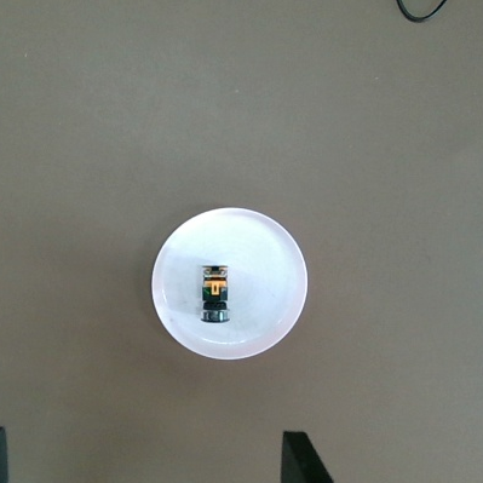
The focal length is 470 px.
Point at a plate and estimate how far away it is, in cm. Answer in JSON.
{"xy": [237, 239], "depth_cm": 56.2}
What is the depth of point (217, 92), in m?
0.532
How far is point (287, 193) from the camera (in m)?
0.554
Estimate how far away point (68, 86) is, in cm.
53.0
